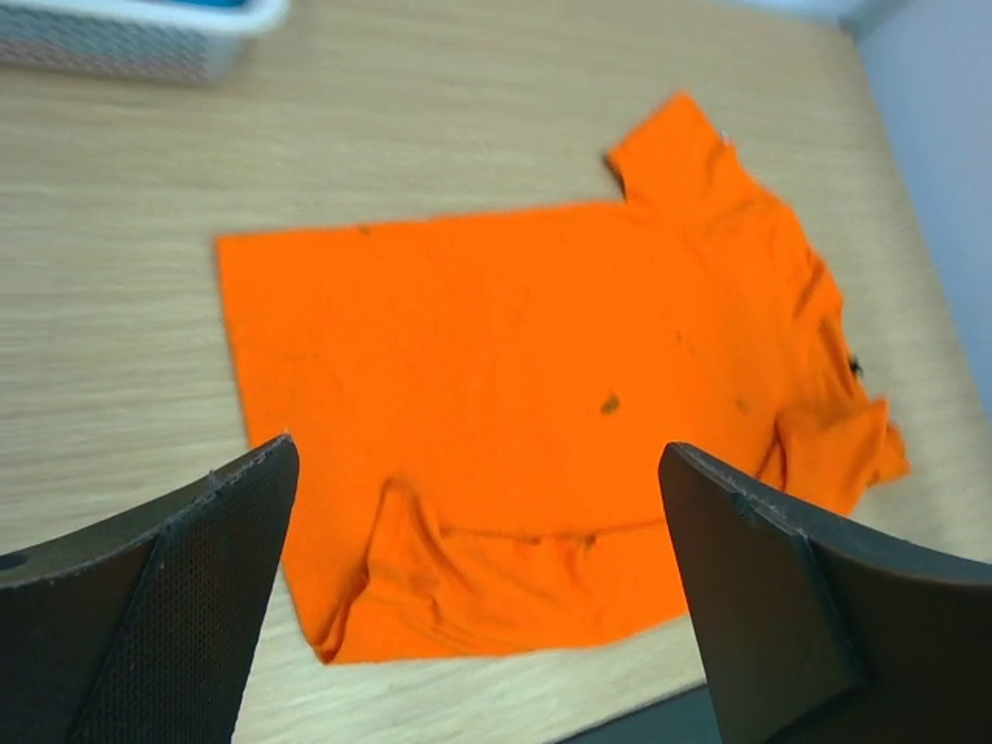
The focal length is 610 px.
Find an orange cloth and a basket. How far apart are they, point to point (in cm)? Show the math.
Orange cloth: at (484, 378), depth ≈ 47.2 cm
Basket: at (160, 39), depth ≈ 36.7 cm
Offset across the image ≈ 28.5 cm
Depth offset = 47.2 - 36.7 = 10.5 cm
Total distance = sqrt(offset across the image^2 + depth offset^2) = sqrt(28.5^2 + 10.5^2) = 30.4 cm
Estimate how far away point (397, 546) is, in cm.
41.1
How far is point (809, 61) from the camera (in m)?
0.766
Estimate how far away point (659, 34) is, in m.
0.662
